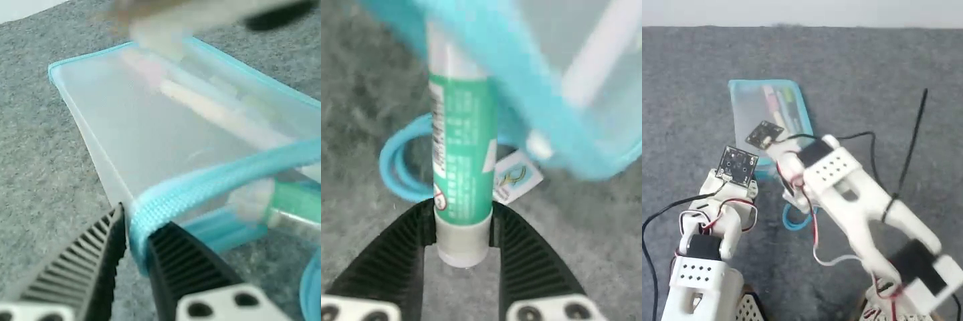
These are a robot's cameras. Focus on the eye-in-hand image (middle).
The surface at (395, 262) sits 91 millimeters from the camera.
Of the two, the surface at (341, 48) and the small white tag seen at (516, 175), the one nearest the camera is the surface at (341, 48).
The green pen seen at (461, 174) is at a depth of 101 millimeters.
